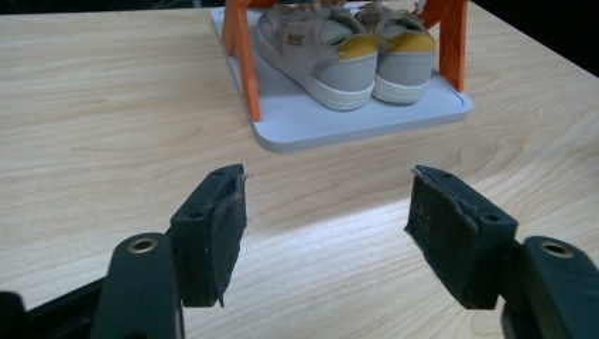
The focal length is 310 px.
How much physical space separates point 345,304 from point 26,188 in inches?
9.15

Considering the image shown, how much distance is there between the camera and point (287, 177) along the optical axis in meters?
0.25

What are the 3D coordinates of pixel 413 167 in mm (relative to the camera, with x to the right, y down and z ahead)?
(103, -2, 277)

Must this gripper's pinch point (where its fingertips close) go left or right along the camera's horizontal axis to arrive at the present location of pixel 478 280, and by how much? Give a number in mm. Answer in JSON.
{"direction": "right", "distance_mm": 32}

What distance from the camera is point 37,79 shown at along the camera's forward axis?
0.29m

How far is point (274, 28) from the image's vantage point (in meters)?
0.32

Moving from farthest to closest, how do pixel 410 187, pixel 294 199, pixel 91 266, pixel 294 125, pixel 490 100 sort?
pixel 490 100 > pixel 294 125 > pixel 410 187 > pixel 294 199 > pixel 91 266

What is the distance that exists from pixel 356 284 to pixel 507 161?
20.9 centimetres

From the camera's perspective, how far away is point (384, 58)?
0.29 meters

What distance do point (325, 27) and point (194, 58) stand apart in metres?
0.15

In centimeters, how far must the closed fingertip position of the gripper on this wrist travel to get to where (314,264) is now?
10.8

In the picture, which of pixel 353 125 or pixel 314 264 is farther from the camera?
pixel 353 125

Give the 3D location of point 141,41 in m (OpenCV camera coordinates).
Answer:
(-0.181, -0.147, 0.350)

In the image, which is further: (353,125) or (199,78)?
(199,78)

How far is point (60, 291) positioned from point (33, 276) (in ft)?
0.07

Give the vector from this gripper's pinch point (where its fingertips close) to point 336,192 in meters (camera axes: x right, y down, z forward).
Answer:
(0.020, 0.011, 0.133)

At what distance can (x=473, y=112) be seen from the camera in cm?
34.3

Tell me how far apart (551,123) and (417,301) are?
296 millimetres

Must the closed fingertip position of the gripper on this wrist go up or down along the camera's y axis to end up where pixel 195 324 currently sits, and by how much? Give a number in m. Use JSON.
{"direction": "down", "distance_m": 0.080}

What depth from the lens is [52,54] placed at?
313 mm

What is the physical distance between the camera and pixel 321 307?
18.8 centimetres

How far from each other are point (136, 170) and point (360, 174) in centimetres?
18.0

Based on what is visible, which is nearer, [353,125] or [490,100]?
[353,125]

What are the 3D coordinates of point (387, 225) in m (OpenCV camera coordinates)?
(0.067, 0.042, 0.233)

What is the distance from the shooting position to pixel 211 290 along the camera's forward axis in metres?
0.07

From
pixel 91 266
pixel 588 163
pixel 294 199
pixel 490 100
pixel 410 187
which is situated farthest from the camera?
pixel 490 100

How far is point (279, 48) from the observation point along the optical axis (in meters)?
0.31
